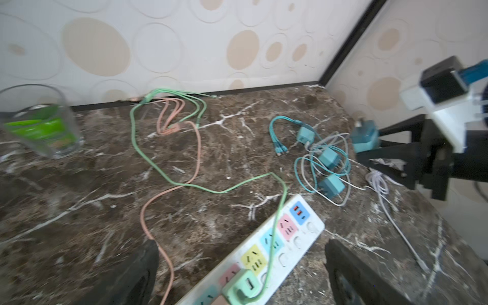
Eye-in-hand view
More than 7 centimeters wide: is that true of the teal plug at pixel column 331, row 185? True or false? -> False.
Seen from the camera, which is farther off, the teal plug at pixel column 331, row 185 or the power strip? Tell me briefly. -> The teal plug lies farther out.
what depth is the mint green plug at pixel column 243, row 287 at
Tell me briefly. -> Depth: 21.1 centimeters.
